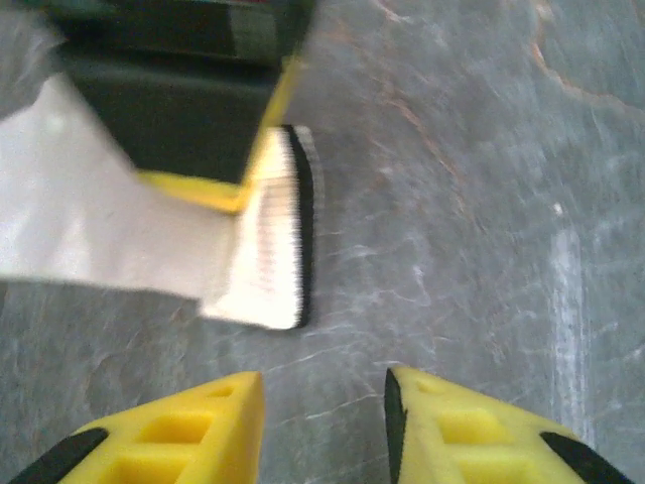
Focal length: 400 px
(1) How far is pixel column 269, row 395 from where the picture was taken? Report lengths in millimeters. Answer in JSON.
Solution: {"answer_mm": 135}
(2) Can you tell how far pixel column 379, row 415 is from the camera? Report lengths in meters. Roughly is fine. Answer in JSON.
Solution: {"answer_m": 0.13}
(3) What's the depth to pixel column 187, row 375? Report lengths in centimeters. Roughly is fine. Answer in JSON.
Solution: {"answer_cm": 14}
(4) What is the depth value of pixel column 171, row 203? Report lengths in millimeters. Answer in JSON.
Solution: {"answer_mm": 163}
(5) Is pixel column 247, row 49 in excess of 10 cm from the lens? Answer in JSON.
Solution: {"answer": false}
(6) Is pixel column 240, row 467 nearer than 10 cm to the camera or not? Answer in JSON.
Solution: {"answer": true}
